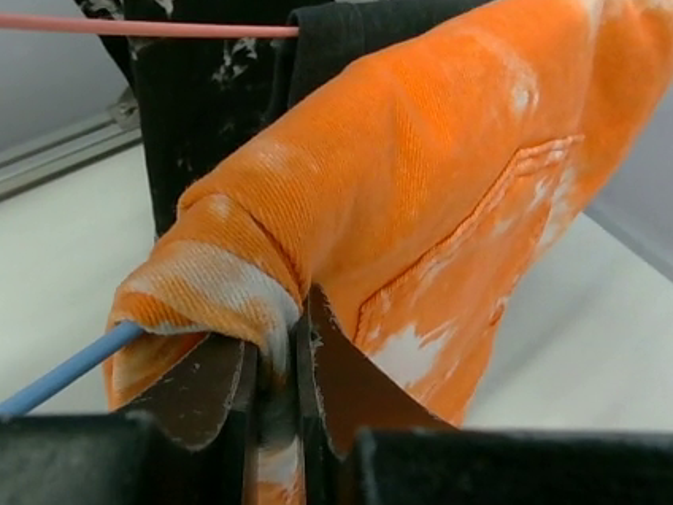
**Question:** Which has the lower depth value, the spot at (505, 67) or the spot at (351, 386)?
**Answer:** The spot at (351, 386).

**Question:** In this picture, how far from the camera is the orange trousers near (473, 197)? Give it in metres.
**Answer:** 0.182 m.

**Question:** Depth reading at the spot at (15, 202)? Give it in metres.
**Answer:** 0.543 m.

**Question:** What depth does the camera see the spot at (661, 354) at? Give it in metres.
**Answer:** 0.524 m.

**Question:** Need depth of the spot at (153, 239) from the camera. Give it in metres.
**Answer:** 0.536 m.

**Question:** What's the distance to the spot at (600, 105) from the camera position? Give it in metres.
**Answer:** 0.231 m.

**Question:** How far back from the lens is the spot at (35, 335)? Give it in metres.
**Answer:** 0.467 m.

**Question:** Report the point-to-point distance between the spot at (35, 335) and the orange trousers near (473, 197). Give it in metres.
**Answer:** 0.401 m.

